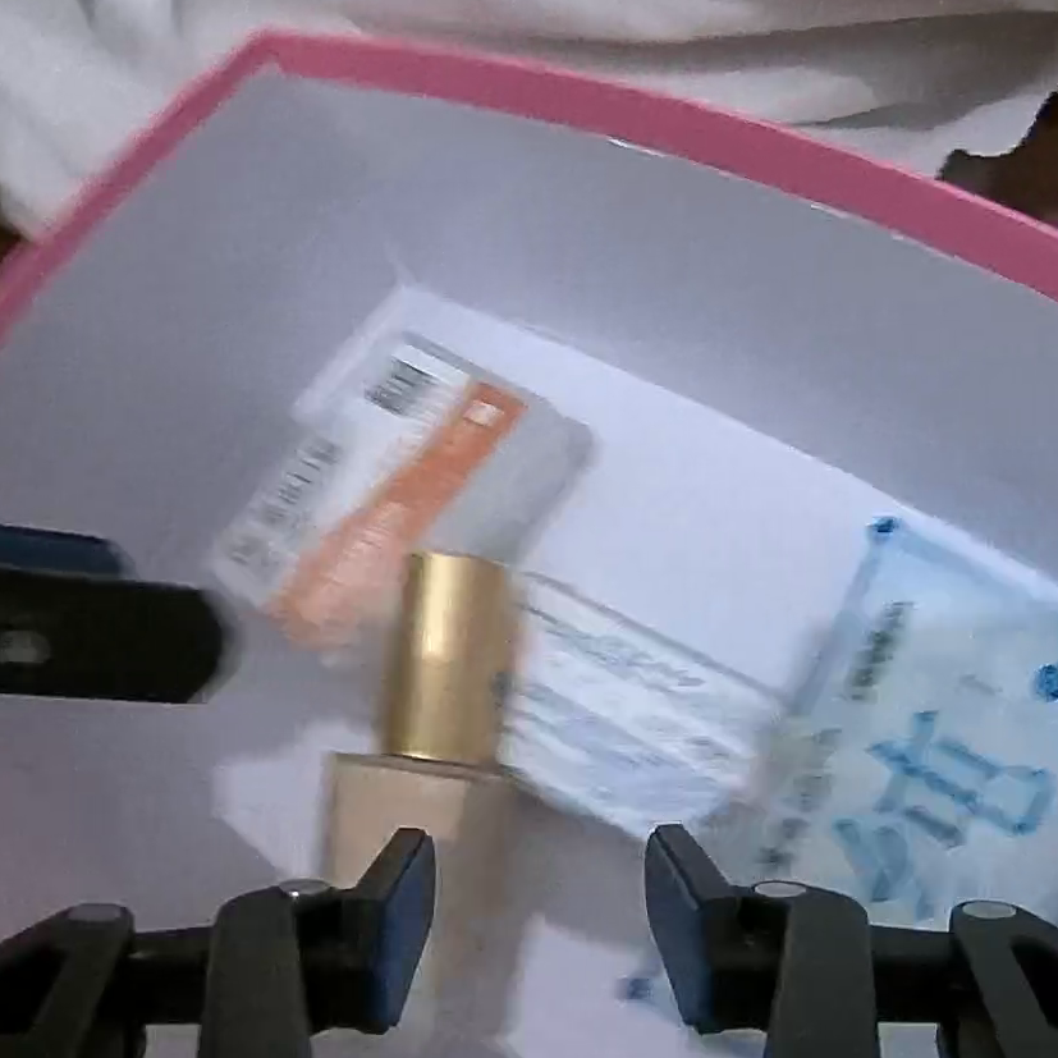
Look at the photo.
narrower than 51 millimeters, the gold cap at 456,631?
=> yes
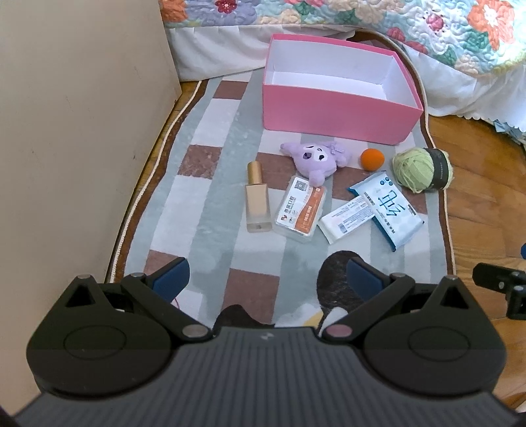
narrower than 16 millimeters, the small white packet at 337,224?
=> no
